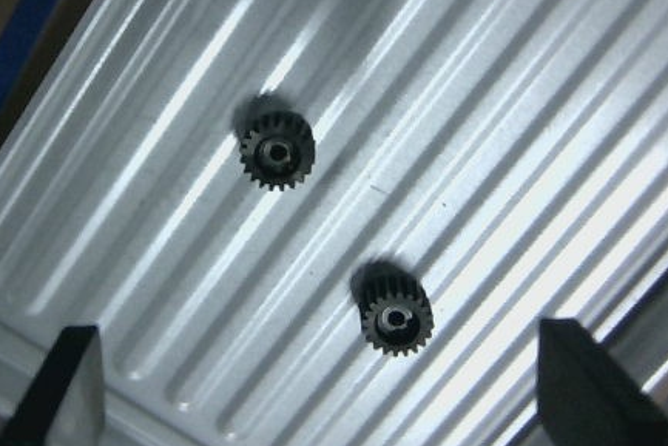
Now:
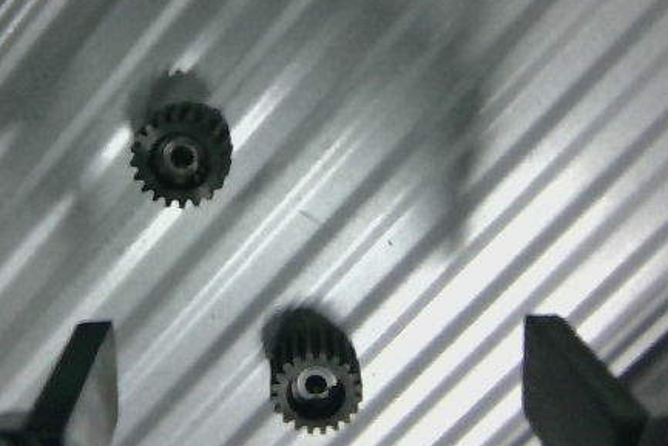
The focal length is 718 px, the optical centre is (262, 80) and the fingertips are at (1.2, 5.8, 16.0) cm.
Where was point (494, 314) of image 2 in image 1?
[534, 254]
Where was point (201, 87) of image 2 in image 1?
[287, 99]
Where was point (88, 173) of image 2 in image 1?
[207, 171]
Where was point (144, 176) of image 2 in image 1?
[251, 169]
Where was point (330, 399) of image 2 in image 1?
[409, 328]
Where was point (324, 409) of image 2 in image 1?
[405, 337]
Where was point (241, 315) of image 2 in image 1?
[333, 270]
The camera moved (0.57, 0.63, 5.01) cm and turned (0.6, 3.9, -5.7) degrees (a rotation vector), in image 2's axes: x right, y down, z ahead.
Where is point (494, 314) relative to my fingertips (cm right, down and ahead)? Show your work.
Match in image 1: (534, 254)
Lens distortion: small
With the camera's turn undone = (534, 254) rotated by (-0.6, -3.9, 5.7) degrees = (462, 281)
Parallax in y = 281 − 314 = -33 px
Pixels from centre = 281 − 80 = 201 px
Depth = (focal length × move down − pixels from centre × move ahead) ÷ parallax = (718 × 0.63 − 201 × 5.01) ÷ (-33) = (452.34 − 1007.01) ÷ (-33) = -554.67 ÷ (-33) = 16.8 cm
Right of the camera = (x − centre x) × depth ÷ focal length = (494 − 262) × 16.8 ÷ 718 = 5.4 cm
Down from the camera = (y − centre y) × depth ÷ focal length = (314 − 80) × 16.8 ÷ 718 = 5.5 cm
Offset = (right, down, depth) − fingertips = (5.4, 5.5, 16.8) − (1.2, 5.8, 16.0) = (4.2, -0.3, 0.8) cm
Is that point where the fingertips would close? maybe
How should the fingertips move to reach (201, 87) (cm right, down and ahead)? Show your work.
Match in image 1: (287, 99)
Lens distortion: small
With the camera's turn undone = (287, 99) rotated by (-0.6, -3.9, 5.7) degrees = (236, 106)
Parallax in x = 236 − 201 = 35 px
Pixels from centre = 236 − 262 = -26 px
Depth = (focal length × move right − pixels from centre × move ahead) ÷ parallax = (718 × 0.57 − (-26) × 5.01) ÷ 35 = (409.26 − (-130.26)) ÷ 35 = 539.52 ÷ 35 = 15.4 cm
Right of the camera = (x − centre x) × depth ÷ focal length = (201 − 262) × 15.4 ÷ 718 = -1.3 cm
Down from the camera = (y − centre y) × depth ÷ focal length = (87 − 80) × 15.4 ÷ 718 = 0.2 cm
Offset = (right, down, depth) − fingertips = (-1.3, 0.2, 15.4) − (1.2, 5.8, 16.0) = (-2.5, -5.6, -0.6) cm
Is that point where the fingertips would close? no
